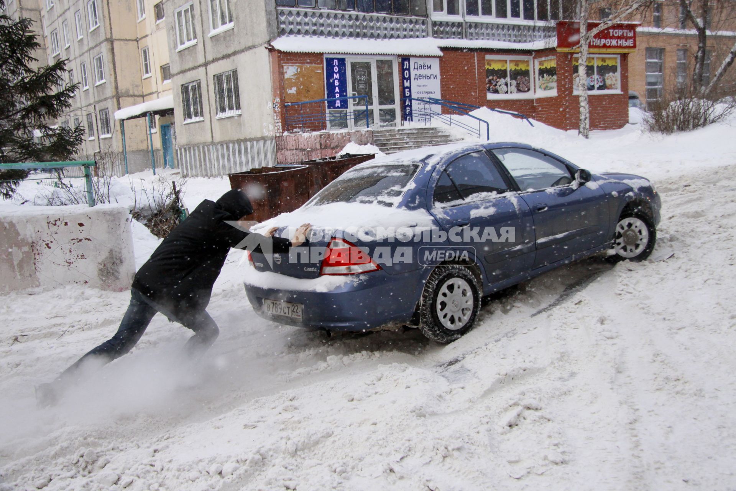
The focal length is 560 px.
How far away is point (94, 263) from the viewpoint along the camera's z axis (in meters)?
6.57

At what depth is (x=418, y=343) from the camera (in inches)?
183

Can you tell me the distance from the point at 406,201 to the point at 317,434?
1.95 meters

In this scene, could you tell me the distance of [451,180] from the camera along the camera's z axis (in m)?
4.67

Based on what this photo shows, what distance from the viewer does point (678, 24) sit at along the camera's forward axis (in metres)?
33.1

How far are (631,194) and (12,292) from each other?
269 inches

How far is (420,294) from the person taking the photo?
4.23 m

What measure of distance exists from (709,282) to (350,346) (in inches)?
122

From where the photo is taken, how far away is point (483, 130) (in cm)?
1934

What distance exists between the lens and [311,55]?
58.3 feet

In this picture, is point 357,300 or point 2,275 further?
point 2,275

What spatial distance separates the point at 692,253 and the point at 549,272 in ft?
4.65

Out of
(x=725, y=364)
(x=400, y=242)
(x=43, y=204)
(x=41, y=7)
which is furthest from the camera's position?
(x=41, y=7)

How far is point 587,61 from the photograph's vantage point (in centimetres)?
2294

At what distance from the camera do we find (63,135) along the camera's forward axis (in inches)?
488

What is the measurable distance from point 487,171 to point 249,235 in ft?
7.26

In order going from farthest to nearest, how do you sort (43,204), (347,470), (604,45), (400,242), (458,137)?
(604,45) → (458,137) → (43,204) → (400,242) → (347,470)

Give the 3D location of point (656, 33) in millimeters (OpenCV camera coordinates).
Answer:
(16748, -12319, 32312)

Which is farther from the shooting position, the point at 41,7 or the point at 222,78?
the point at 41,7

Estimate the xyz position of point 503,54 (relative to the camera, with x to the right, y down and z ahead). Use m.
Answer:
(5.40, -7.60, 22.19)

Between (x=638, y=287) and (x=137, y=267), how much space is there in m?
5.99

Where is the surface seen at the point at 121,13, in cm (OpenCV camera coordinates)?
(-1362, -1282, 3078)

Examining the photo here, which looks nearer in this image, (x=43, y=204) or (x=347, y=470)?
(x=347, y=470)
